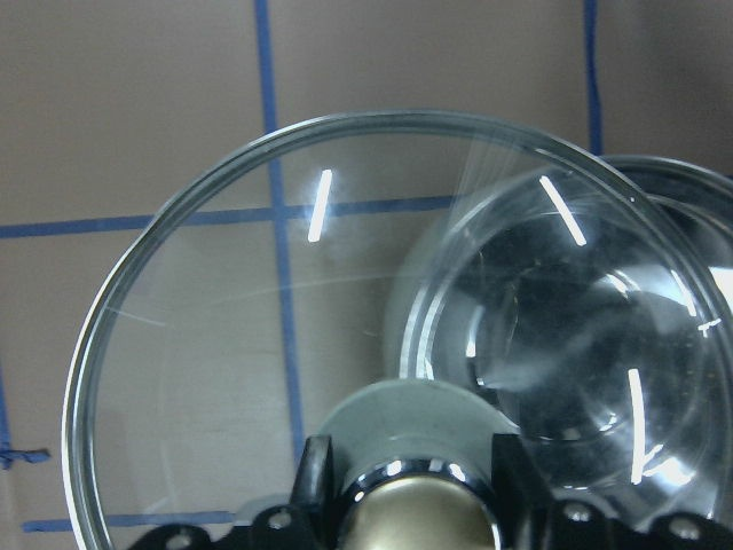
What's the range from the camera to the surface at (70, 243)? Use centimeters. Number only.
41.9
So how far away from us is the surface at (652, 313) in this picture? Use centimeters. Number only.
25.9
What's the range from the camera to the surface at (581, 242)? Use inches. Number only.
10.3
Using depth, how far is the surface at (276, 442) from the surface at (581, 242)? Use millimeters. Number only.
286
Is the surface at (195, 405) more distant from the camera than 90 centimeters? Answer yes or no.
No
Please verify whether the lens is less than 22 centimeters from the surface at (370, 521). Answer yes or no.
Yes
